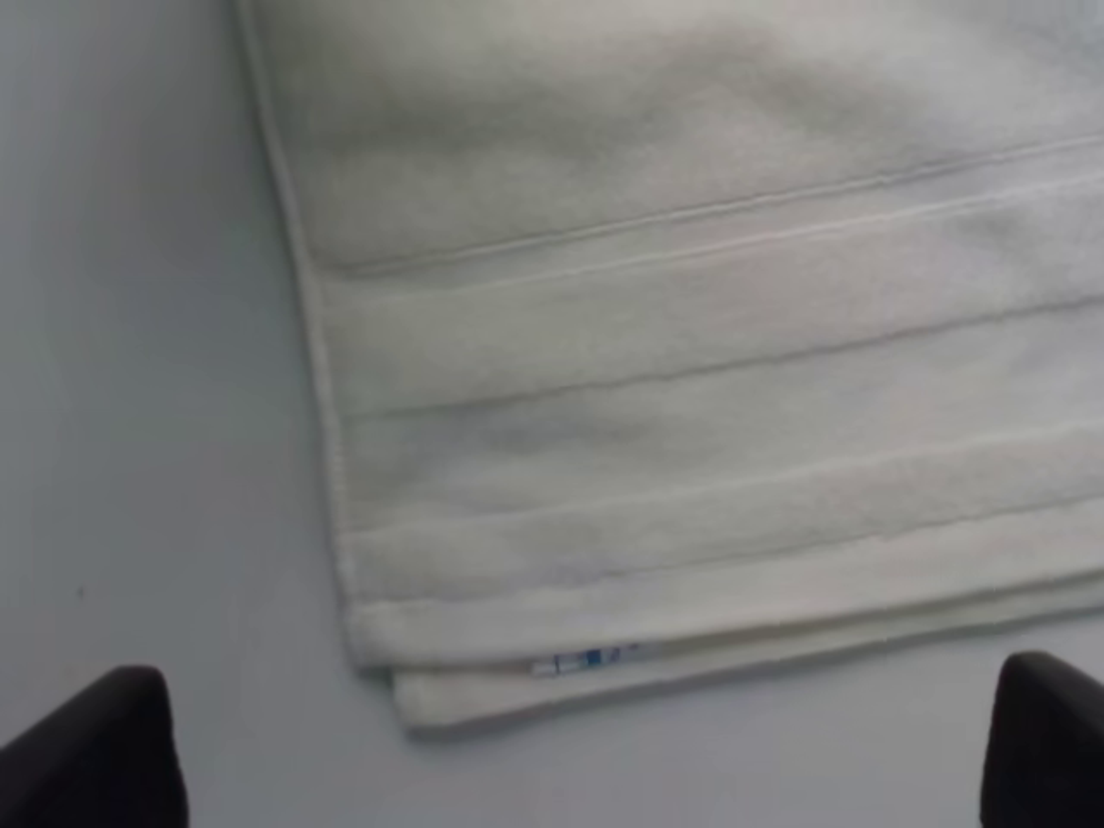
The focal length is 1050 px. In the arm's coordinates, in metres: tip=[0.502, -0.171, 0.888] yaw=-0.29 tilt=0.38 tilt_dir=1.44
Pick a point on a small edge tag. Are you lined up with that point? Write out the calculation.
Small edge tag: at (587, 656)
Going straight down, the gripper lands at: (581, 523)
Gap right in the image ≈ 0.002 m
Gap up in the image ≈ -0.033 m
Image right, in the arm's axes = (cos(yaw), sin(yaw)) = (cos(-0.29), sin(-0.29)) = (0.958, -0.286)
Image up, in the arm's axes = (-sin(yaw), cos(yaw)) = (0.286, 0.958)
Move = gap right × image right + gap up × image up = 0.002 × (0.958, -0.286) + (-0.033) × (0.286, 0.958) = (-0.008, -0.032) m
Goal = tip + move = (0.502, -0.171) + (-0.008, -0.032) = (0.494, -0.203) m
Distance to move = √((-0.008)² + (-0.032)²) = 0.033 m
Lined up (within 0.02 m)? 0.033 ≥ 0.02, so no
